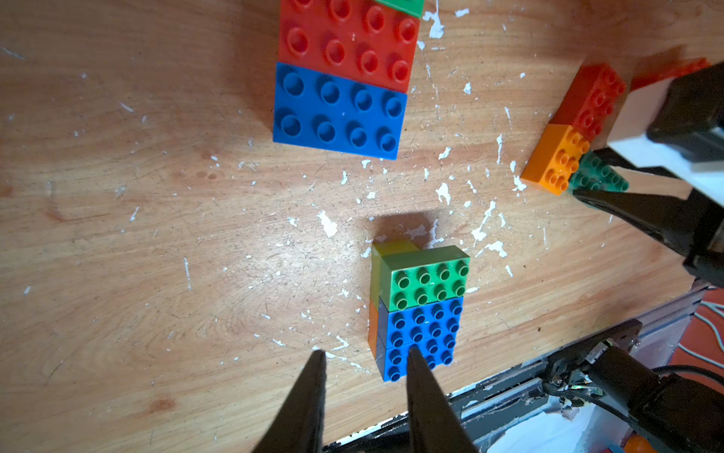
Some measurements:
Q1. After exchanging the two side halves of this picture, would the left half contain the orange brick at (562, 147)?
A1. Yes.

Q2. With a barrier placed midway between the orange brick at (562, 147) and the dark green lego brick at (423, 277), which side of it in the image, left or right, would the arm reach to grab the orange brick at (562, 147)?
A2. Right.

